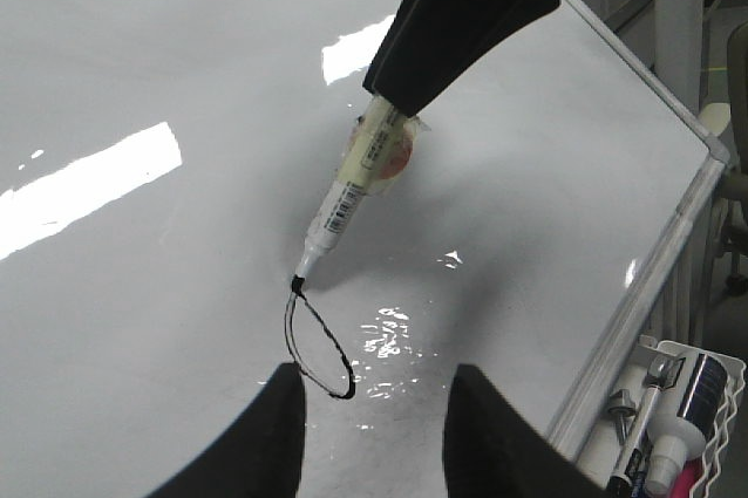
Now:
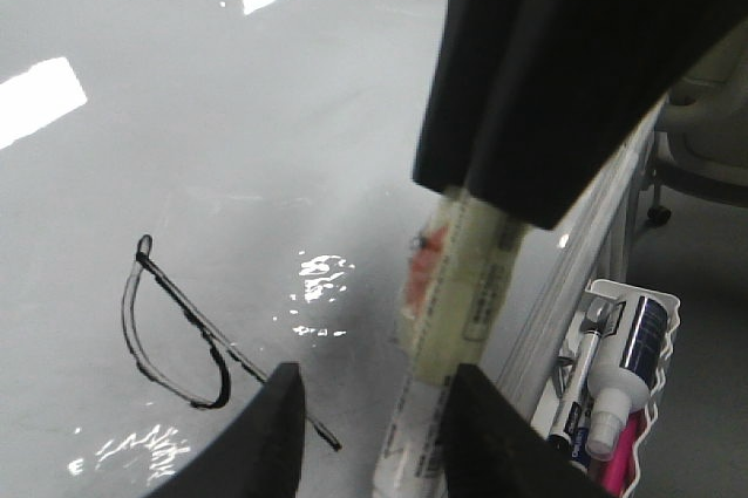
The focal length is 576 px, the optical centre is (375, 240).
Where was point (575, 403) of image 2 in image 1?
[635, 450]
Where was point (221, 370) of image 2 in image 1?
[348, 372]
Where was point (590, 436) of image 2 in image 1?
[647, 477]
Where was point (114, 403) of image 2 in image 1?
hidden
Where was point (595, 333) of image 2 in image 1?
[656, 387]
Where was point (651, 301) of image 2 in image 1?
[710, 359]
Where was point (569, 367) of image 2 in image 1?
[631, 417]
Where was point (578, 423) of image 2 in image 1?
[638, 467]
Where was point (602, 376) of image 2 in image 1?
[660, 424]
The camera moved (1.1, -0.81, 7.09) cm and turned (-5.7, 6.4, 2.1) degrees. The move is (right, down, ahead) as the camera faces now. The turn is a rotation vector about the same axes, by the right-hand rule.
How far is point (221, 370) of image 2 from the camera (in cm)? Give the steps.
In image 1: (348, 372)
Lens distortion: small
Corrected for the turn = (348, 372) rotated by (5.7, -6.4, -2.1) degrees = (288, 316)
Shift in x = 288 − 221 = 67 px
Pixels from centre = 288 − 375 = -87 px
Depth = (focal length × move right − pixels from centre × move ahead) / shift = (576 × 1.1 − (-87) × 7.09) / 67 = (633.6 − (-616.83)) / 67 = 1250.43 / 67 = 18.7 cm
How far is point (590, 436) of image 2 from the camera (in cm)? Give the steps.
In image 1: (647, 477)
Lens distortion: small
Corrected for the turn = (647, 477) rotated by (5.7, -6.4, -2.1) degrees = (571, 396)
Shift in y = 396 − 436 = -40 px
Pixels from centre = 396 − 240 = 156 px
Depth = (focal length × move down − pixels from centre × move ahead) / shift = (576 × (-0.81) − 156 × 7.09) / (-40) = (-466.56 − 1106.04) / (-40) = -1572.6 / (-40) = 39.3 cm
